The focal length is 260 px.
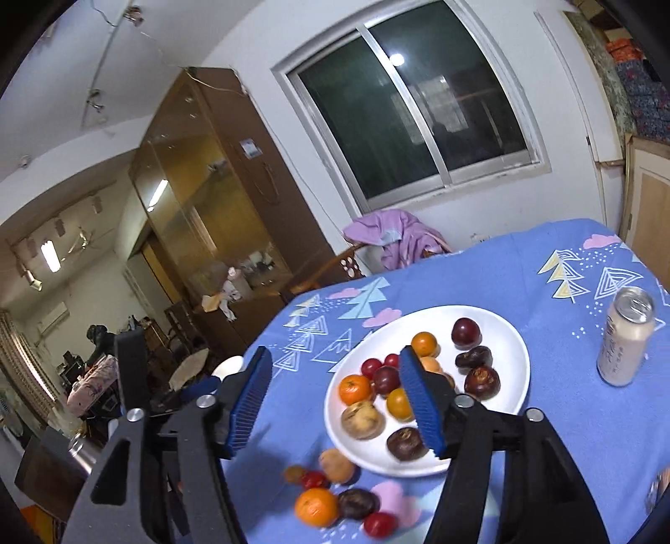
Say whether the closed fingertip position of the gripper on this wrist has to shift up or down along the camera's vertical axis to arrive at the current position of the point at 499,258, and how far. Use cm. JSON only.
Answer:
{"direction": "up", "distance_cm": 9.1}

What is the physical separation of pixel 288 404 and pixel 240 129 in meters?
1.385

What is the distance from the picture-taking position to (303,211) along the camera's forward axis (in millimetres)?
1490

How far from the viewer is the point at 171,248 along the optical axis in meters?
1.776

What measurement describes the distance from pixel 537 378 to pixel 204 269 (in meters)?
1.979

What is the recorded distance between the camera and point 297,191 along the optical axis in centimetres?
146.9

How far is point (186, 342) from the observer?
6.022ft

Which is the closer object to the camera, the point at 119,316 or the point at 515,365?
the point at 515,365

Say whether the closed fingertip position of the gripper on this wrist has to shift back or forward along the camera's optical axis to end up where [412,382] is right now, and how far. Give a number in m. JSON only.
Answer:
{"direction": "back", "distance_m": 0.026}

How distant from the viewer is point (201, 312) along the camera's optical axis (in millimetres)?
1696

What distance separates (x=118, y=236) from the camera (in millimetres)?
3023

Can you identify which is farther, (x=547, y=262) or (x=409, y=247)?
(x=409, y=247)

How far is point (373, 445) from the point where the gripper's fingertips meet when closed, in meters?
0.194

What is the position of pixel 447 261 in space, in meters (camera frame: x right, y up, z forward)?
(0.245, 0.054, 0.533)

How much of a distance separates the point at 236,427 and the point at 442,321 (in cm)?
34.5

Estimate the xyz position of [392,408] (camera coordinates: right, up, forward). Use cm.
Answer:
(6.2, -13.7, 26.0)

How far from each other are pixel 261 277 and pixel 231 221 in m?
0.387

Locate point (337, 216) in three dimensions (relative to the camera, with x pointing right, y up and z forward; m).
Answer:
(0.003, 0.418, 1.518)

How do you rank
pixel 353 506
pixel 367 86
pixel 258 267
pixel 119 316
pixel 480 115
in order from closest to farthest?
pixel 353 506, pixel 480 115, pixel 367 86, pixel 258 267, pixel 119 316

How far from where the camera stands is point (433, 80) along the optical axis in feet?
3.138

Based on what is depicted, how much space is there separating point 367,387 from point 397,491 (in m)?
0.140

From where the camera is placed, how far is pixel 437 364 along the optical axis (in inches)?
11.43

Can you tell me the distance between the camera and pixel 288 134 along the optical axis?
4.342ft

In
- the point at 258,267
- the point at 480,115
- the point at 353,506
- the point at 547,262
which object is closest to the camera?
the point at 353,506

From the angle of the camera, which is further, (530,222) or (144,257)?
(144,257)

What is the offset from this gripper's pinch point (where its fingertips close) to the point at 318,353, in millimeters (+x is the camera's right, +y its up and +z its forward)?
(-37, -97, 364)

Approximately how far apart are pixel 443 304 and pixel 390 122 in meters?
1.226
